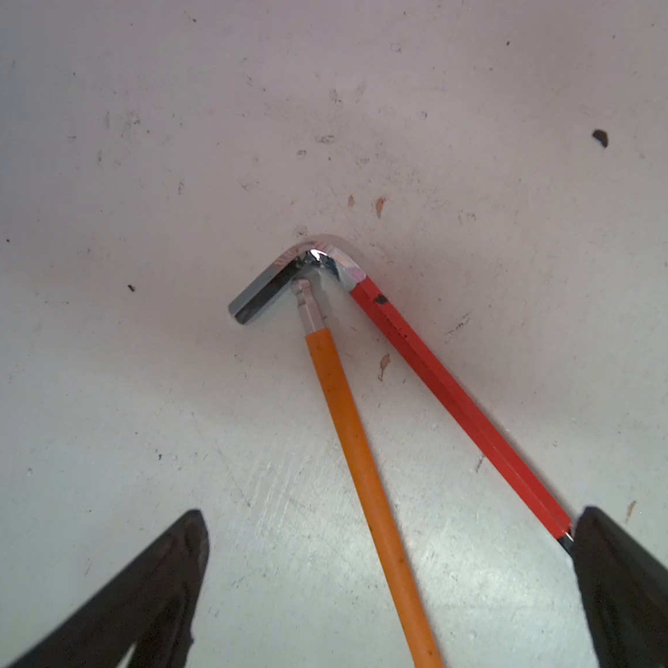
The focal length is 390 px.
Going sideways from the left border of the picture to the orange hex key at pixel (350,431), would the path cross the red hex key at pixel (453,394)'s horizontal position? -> No
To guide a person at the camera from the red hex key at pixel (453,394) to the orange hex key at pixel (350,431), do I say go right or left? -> Left
